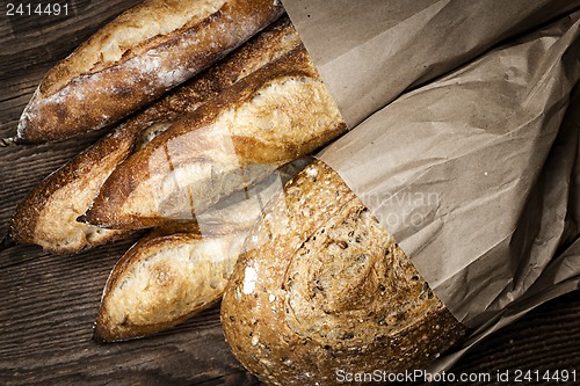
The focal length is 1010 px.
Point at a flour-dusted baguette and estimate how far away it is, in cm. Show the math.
Pixel: (129, 137)
Edge pixels: (13, 241), (289, 21)
Apparent size = √((289 − 13)² + (241 − 21)²) = 353 px
Physical size ≈ 29.0 cm
Distance = focal length × physical size ÷ apparent size = 1010 × 29.0 ÷ 353 = 83.0 cm
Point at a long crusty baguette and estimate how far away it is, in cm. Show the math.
Pixel: (222, 147)
Edge pixels: (89, 221), (324, 87)
Apparent size = √((324 − 89)² + (221 − 87)²) = 271 px
Physical size ≈ 20.7 cm
Distance = focal length × physical size ÷ apparent size = 1010 × 20.7 ÷ 271 = 77.1 cm
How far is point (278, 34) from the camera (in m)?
0.831
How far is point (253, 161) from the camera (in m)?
0.781
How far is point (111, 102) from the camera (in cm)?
80.8
